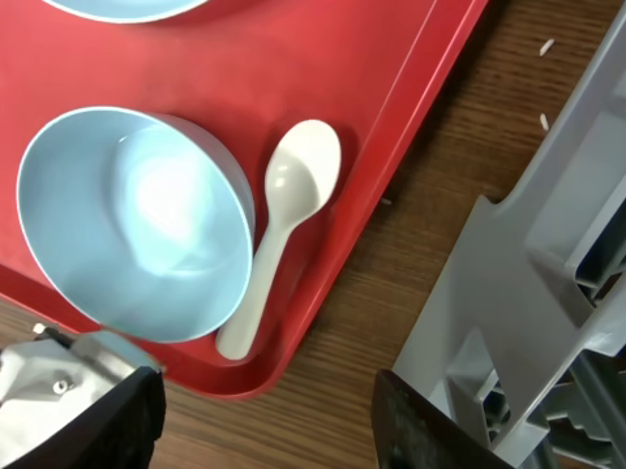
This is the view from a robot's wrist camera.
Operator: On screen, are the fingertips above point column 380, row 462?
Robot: yes
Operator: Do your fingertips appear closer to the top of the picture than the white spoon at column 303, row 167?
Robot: no
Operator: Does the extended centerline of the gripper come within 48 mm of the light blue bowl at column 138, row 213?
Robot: no
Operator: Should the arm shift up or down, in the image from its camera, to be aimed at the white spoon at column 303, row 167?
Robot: up
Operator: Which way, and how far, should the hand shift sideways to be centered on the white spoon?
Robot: 18 mm right
